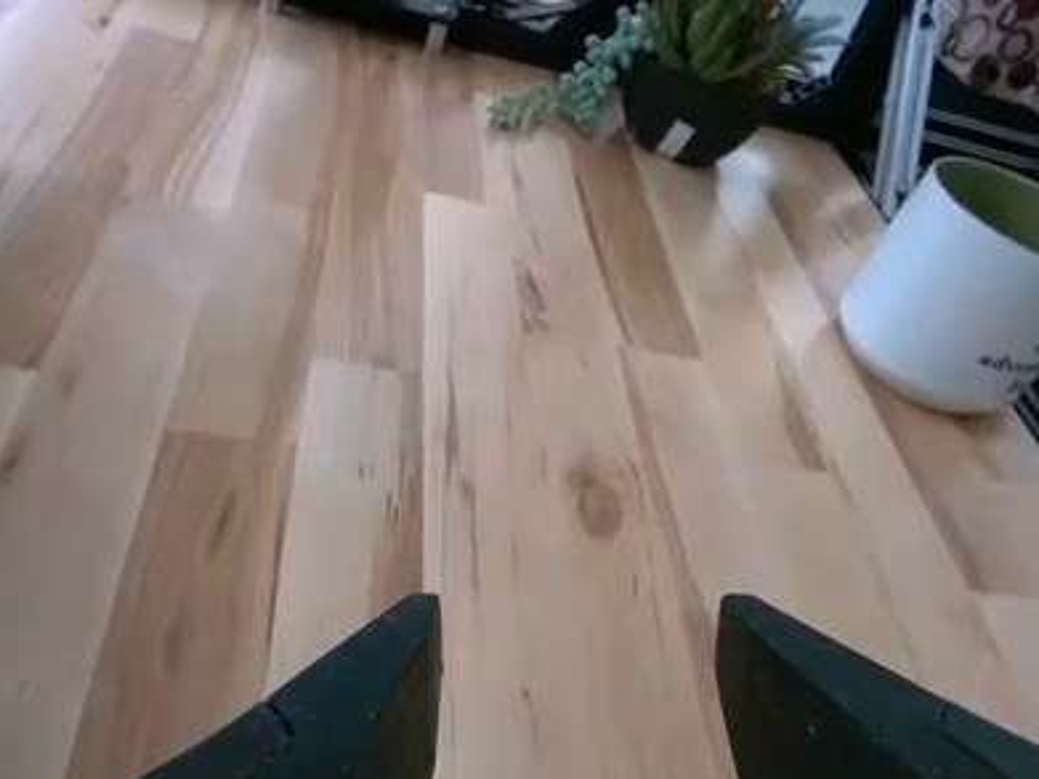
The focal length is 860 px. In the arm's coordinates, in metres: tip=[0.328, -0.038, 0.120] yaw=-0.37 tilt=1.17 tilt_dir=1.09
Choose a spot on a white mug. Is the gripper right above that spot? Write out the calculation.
White mug: pixel (995, 277)
Spot straight below the gripper: below the picture
Error right in the picture ≈ 0.219 m
Error up in the picture ≈ 0.266 m
Picture right, in the arm's axes = (cos(yaw), sin(yaw)) = (cos(-0.37), sin(-0.37)) = (0.932, -0.362)
Picture up, in the arm's axes = (-sin(yaw), cos(yaw)) = (0.362, 0.932)
Move = error right * picture right + error up * picture up = 0.219 * (0.932, -0.362) + 0.266 * (0.362, 0.932) = (0.300, 0.169) m
Goal = tip + move = (0.328, -0.038) + (0.300, 0.169) = (0.628, 0.131) m
Distance to move = sqrt(0.300^2 + 0.169^2) = 0.344 m
Lined up (within 0.02 m)? 0.344 >= 0.02, so no
